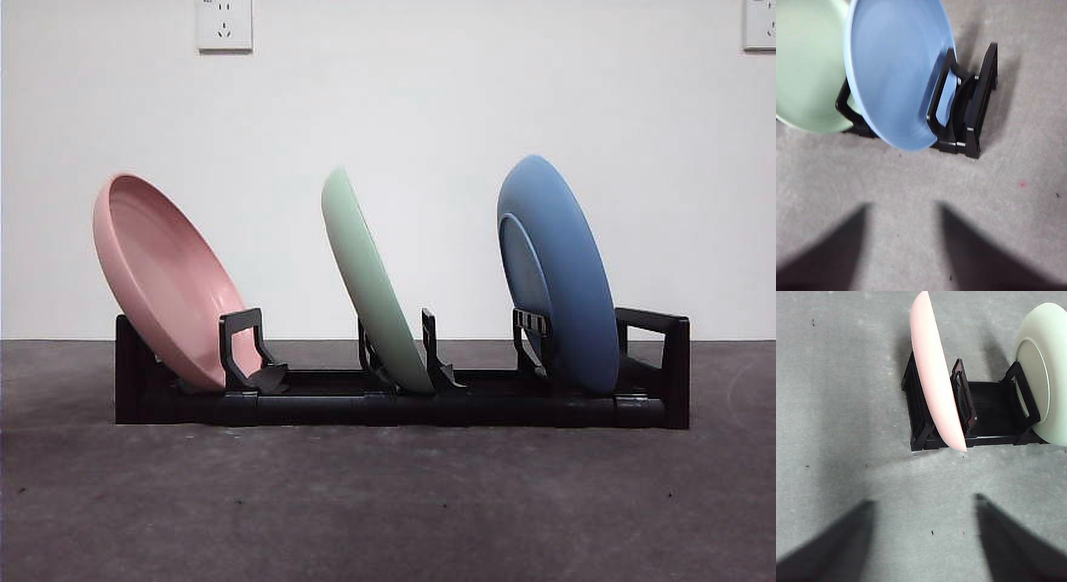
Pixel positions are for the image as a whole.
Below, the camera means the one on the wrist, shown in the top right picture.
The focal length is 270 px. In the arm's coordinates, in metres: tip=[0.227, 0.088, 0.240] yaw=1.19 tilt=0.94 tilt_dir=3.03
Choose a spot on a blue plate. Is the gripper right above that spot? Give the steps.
Blue plate: at (897, 67)
Going straight down, the gripper lands at: (968, 264)
Offset right in the picture ≈ -0.043 m
Offset up in the picture ≈ 0.198 m
Picture right, in the arm's axes = (cos(yaw), sin(yaw)) = (cos(1.19), sin(1.19)) = (0.372, 0.928)
Picture up, in the arm's axes = (-sin(yaw), cos(yaw)) = (-0.928, 0.372)
Move = offset right * picture right + offset up * picture up = -0.043 * (0.372, 0.928) + 0.198 * (-0.928, 0.372) = (-0.200, 0.034) m
New position = tip + move = (0.227, 0.088) + (-0.200, 0.034) = (0.027, 0.122) m
Length of the move = sqrt((-0.200)^2 + 0.034^2) = 0.203 m
Lined up (within 0.02 m)? 0.203 >= 0.02, so no
